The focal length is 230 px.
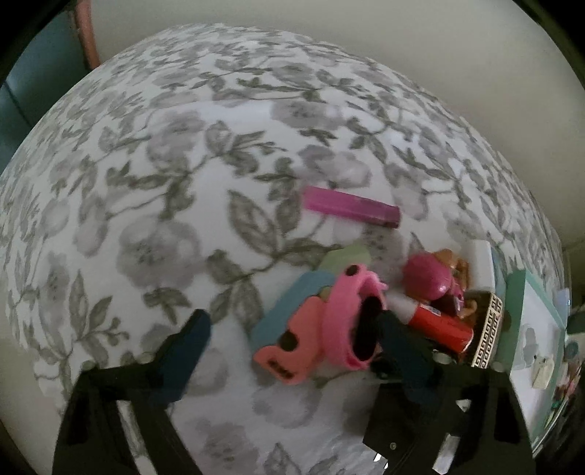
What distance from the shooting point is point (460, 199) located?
0.202m

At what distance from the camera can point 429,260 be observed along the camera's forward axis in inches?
5.31

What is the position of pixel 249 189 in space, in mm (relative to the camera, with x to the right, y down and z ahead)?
(-33, -48, 167)

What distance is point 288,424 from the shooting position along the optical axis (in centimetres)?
11.9

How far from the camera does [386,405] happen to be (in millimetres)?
112

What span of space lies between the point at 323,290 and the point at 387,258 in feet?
0.219

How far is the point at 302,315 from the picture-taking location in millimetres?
125

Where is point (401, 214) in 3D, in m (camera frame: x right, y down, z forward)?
(0.097, -0.033, 0.181)

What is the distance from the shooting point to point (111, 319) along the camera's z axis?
12.2cm

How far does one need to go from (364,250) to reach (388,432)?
0.427 feet

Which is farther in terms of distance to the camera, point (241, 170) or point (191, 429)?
point (241, 170)

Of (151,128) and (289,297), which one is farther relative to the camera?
(151,128)

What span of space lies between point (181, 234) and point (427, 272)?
17.5cm

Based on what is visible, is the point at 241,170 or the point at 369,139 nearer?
the point at 241,170

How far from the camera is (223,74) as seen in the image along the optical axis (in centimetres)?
22.0

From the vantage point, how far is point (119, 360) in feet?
0.372

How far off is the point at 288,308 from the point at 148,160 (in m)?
0.180
